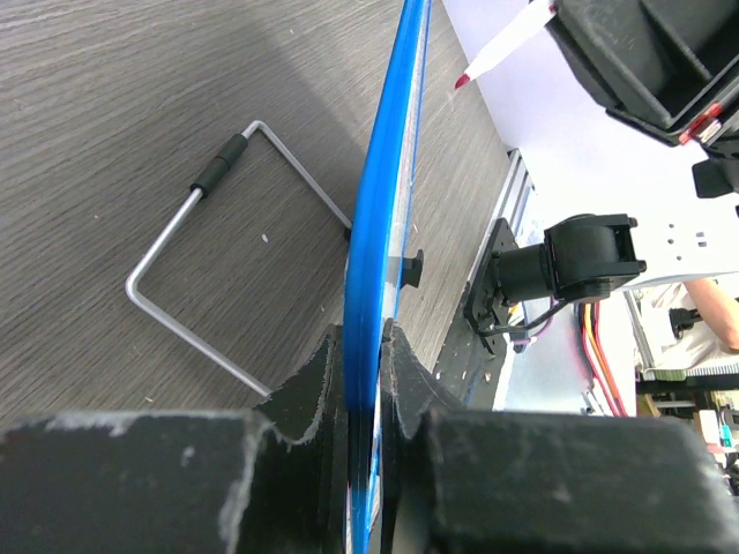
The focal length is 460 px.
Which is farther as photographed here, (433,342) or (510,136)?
(510,136)

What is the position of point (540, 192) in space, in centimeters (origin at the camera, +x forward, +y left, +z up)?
(79.2, -29.9, 15.3)

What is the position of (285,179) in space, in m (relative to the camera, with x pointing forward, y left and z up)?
(0.300, 0.056, 0.066)

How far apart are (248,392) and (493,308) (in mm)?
342

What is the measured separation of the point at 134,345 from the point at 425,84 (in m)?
0.440

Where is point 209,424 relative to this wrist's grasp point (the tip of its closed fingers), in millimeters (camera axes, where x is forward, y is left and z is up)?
(-115, 9, 7)

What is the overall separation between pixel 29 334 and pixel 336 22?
1.133 ft

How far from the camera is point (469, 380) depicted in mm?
448

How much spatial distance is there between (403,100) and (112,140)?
169 millimetres

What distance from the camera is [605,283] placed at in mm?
452

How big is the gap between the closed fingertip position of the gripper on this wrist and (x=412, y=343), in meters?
0.241

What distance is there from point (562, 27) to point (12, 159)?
0.230m

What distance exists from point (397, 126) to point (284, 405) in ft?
0.210

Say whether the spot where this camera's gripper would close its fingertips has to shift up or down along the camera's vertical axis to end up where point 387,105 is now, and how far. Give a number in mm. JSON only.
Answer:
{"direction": "up", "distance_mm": 58}

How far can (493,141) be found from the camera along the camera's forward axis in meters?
0.678

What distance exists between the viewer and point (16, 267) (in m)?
0.172

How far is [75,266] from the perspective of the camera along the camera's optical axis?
188 millimetres

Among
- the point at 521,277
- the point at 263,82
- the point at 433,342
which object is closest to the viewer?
the point at 263,82

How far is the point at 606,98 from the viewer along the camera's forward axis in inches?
8.63

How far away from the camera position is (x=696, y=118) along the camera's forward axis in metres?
0.197

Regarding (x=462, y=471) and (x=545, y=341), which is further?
(x=545, y=341)

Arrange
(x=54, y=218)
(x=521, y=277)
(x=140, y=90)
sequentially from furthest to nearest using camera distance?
(x=521, y=277) → (x=140, y=90) → (x=54, y=218)

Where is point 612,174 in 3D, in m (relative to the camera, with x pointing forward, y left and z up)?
(0.723, -0.389, 0.168)

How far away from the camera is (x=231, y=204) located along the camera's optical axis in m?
0.260

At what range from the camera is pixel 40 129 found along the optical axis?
0.188 meters

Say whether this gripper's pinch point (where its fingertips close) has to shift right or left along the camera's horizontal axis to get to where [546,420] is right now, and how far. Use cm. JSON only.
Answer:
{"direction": "right", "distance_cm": 1.7}

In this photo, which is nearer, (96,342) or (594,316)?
(96,342)
